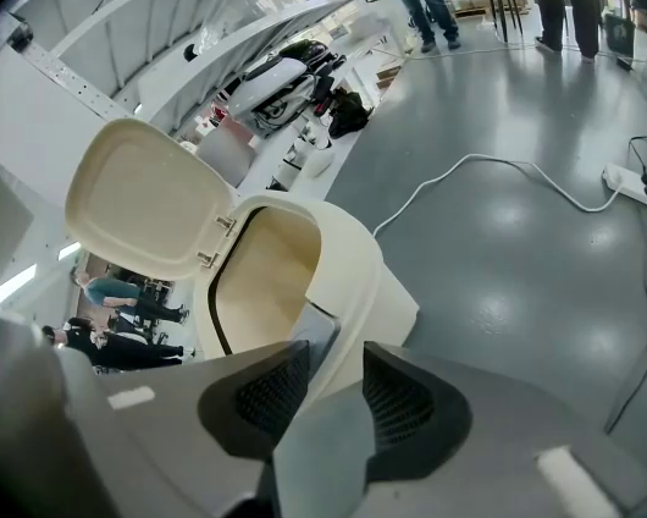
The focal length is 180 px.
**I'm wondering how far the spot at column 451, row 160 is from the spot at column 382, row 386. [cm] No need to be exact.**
67 cm

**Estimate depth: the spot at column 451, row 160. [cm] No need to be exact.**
47 cm

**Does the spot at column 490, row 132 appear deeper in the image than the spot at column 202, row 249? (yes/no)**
yes

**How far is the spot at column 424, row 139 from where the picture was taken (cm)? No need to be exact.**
58 cm

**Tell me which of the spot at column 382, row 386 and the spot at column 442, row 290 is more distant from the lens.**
the spot at column 442, row 290

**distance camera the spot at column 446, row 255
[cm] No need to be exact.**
39 cm

